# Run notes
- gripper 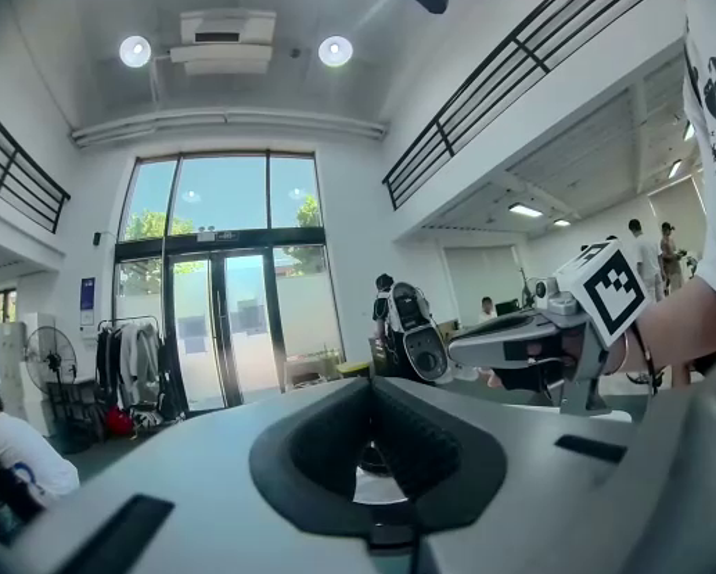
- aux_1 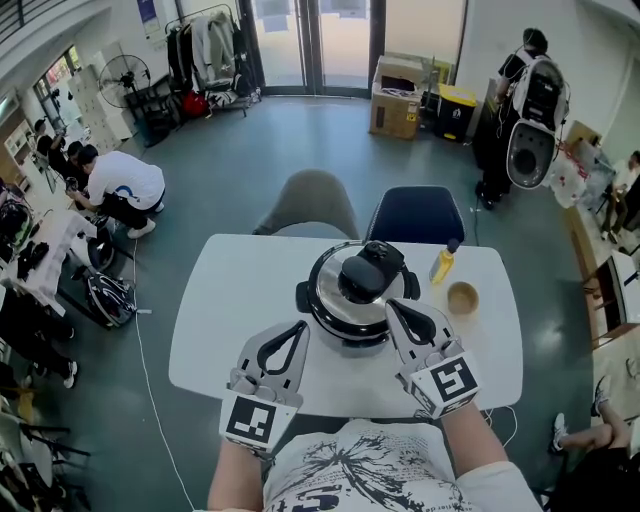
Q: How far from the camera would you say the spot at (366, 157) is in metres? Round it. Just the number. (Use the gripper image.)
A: 4.6
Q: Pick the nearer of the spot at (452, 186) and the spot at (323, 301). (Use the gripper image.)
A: spot at (452, 186)
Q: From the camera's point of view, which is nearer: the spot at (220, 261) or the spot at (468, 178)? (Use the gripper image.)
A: spot at (468, 178)
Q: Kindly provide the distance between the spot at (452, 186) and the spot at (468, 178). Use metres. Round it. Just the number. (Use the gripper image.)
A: 0.3
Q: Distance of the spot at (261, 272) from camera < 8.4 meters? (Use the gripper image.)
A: yes
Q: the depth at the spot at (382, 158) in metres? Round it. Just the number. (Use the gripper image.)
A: 4.8
